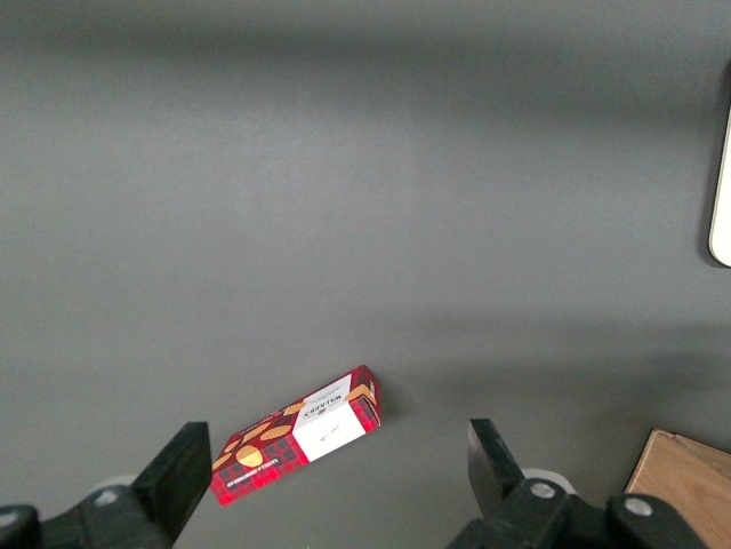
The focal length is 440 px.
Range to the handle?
no handle visible
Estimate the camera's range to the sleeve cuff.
no sleeve cuff visible
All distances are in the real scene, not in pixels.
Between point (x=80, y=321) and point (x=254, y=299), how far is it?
around 22.7cm
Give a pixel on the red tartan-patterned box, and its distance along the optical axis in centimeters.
(x=295, y=435), 48.0cm
